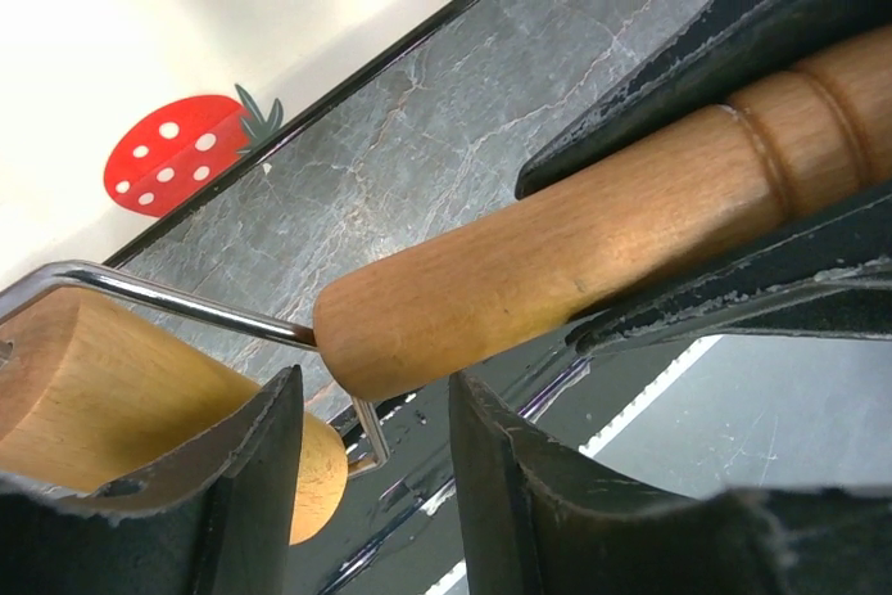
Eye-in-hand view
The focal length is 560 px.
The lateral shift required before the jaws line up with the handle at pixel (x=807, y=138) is 6.6 cm to the right.
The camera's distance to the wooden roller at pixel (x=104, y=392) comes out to 10.6 cm.
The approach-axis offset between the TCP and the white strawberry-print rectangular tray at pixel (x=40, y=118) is 11.6 cm.
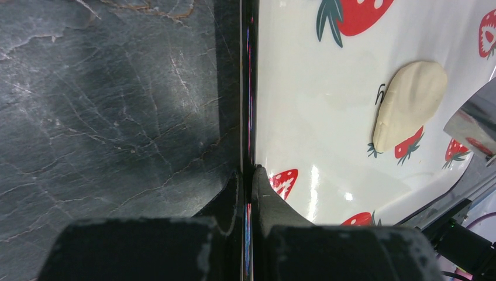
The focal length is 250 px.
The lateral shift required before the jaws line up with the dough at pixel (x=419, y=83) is 14.3 cm to the right.
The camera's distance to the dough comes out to 21.1 cm.
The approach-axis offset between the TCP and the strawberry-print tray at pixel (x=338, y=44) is 6.0 cm.
